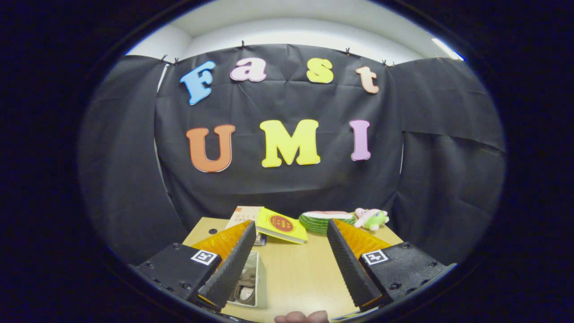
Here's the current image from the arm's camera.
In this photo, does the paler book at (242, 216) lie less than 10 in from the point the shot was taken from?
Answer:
no
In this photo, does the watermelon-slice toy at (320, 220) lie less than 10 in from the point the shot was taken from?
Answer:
no
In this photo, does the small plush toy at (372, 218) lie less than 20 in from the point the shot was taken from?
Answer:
no
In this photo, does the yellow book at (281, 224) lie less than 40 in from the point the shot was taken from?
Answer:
yes
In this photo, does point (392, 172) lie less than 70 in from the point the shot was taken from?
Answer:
yes
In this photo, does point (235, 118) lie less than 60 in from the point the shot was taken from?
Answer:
yes
